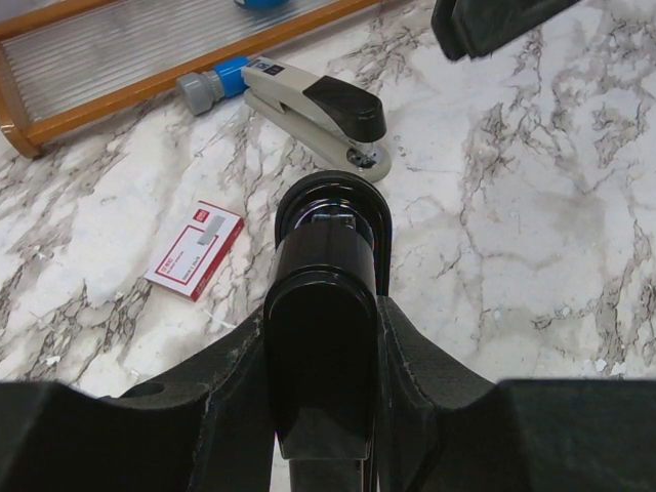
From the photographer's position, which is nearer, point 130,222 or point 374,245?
point 374,245

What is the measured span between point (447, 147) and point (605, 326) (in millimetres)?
178

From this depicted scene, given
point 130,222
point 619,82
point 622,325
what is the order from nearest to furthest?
point 622,325, point 130,222, point 619,82

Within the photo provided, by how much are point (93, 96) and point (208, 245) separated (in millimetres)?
213

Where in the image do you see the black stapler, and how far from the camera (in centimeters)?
(327, 255), 10.9 centimeters

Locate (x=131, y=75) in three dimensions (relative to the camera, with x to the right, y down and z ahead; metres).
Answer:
(-0.186, -0.162, 0.431)

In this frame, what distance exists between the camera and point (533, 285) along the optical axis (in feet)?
0.959

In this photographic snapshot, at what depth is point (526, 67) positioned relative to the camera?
40.2cm

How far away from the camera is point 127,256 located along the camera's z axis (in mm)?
331

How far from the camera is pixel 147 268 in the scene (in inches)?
12.78

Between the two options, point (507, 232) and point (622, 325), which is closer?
point (622, 325)

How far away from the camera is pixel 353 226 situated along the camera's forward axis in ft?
0.483

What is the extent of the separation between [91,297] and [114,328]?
3.2 cm

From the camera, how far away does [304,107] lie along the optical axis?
13.46 inches

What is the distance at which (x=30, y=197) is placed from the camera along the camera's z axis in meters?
0.368

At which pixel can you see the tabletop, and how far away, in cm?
(580, 205), 32.1 cm

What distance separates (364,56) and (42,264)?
0.326 meters

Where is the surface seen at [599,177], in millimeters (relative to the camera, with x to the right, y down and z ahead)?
(211, -53, 333)

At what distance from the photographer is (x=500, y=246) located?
0.309 metres
